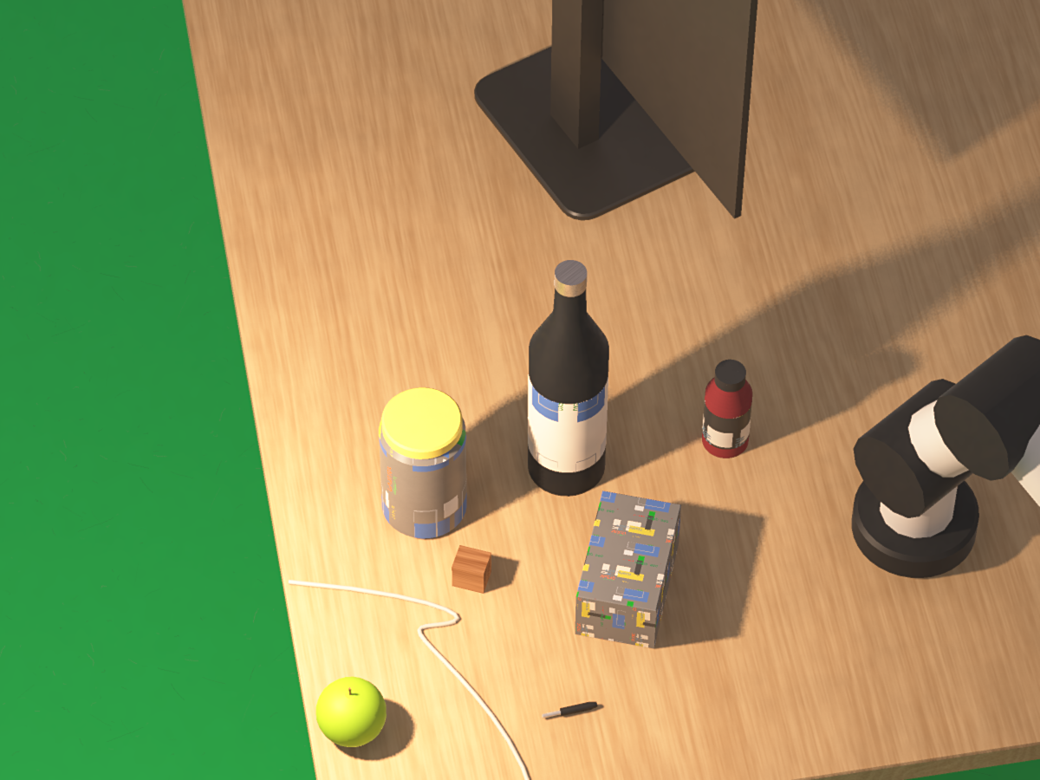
What's the distance from my viewpoint to the plug at x=572, y=709?
(A) 1.86 m
(B) 3.66 m
Answer: B
What depth does the camera see the spot at x=676, y=581 at?
(A) 3.76 m
(B) 0.48 m
(C) 0.96 m
(D) 1.89 m
Answer: A
Estimate how far from the lens the jar at x=423, y=463 is.
(A) 2.29 m
(B) 3.68 m
Answer: B
Checking: how far is the block at x=471, y=568 from my camera right now?
(A) 13.17 m
(B) 7.00 m
(C) 3.72 m
(D) 1.98 m
Answer: C
Quick one: depth of the bottle at x=727, y=411?
(A) 1.40 m
(B) 3.78 m
(C) 0.85 m
(D) 2.30 m
Answer: B
I want to know how far the spot at x=560, y=139 is from the camera.
(A) 8.96 m
(B) 4.08 m
(C) 43.23 m
(D) 19.68 m
Answer: B
camera to the spot at x=477, y=373 distance pls
(A) 7.69 m
(B) 15.14 m
(C) 3.90 m
(D) 1.98 m
Answer: C
What distance is the spot at x=581, y=458 from the camera at?
(A) 3.77 m
(B) 2.24 m
(C) 6.34 m
Answer: A
